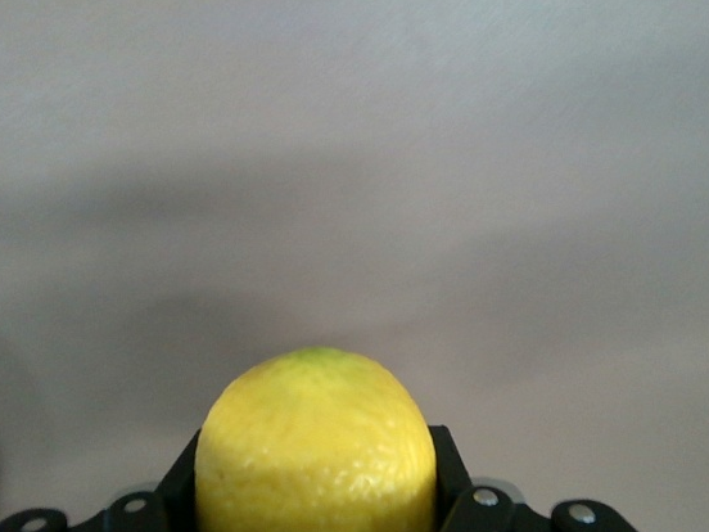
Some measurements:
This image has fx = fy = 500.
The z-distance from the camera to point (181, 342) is 261 millimeters.
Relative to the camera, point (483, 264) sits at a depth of 252 millimeters.
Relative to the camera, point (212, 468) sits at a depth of 120 millimeters.
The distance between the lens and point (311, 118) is 227 millimeters.
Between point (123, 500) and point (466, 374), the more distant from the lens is point (466, 374).
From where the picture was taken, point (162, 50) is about 215 millimeters away.
